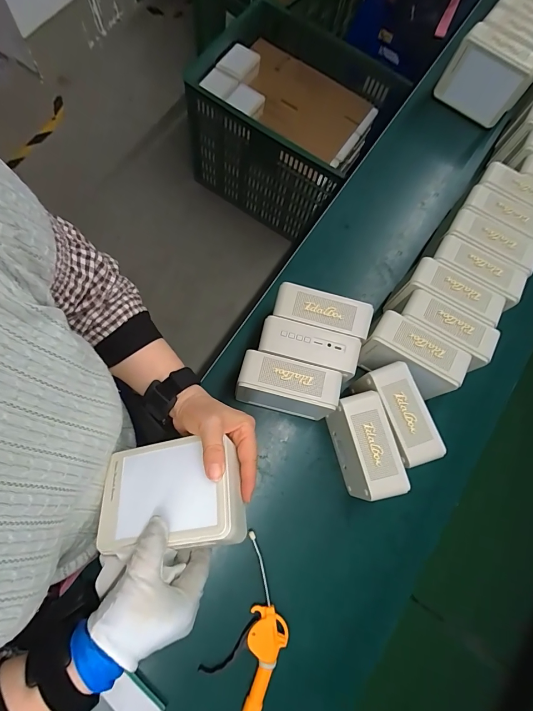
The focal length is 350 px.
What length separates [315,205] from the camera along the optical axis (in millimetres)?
1363

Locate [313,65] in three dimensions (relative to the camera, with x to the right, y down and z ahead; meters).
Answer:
(0.168, -1.092, 1.463)

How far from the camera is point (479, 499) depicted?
0.525 m

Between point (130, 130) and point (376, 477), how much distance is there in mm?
2038

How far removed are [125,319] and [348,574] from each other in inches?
18.66

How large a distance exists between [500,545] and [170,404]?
1.670 ft

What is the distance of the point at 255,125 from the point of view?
3.988ft

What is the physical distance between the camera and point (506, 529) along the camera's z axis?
1.653 ft

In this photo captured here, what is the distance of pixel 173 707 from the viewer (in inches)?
16.50

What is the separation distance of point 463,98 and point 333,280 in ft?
1.549

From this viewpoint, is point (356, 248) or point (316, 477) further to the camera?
point (356, 248)

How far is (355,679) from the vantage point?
0.452 m

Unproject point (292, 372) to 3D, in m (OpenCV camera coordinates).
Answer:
(0.033, 0.026, 0.475)

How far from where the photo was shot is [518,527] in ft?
1.636

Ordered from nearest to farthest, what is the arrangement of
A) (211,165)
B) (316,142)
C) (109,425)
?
1. (109,425)
2. (316,142)
3. (211,165)

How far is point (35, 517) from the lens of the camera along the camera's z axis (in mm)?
222

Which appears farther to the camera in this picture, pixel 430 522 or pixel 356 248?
pixel 356 248

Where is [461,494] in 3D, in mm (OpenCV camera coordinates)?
(294, 215, 537)

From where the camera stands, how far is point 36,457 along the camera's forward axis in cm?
21.5

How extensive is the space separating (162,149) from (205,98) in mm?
596

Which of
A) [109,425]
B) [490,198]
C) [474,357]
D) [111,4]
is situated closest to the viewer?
[109,425]

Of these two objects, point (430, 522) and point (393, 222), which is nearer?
point (430, 522)

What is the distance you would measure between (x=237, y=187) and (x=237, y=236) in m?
0.192
